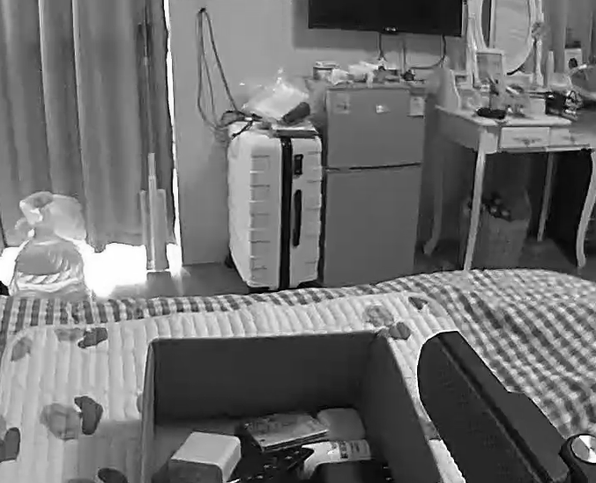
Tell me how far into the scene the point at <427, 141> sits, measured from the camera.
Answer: 2.3 m
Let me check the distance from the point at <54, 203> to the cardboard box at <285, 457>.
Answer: 1.8 m
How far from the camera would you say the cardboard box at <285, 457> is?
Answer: 0.4 m
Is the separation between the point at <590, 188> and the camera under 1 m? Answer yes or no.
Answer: no
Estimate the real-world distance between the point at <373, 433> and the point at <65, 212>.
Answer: 1.8 m
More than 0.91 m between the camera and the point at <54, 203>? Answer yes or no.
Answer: yes
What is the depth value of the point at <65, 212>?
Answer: 2.0 m
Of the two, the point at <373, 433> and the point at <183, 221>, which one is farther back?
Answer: the point at <183, 221>
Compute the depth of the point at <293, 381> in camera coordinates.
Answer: 0.5 m
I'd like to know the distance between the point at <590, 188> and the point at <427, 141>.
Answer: 0.8 m
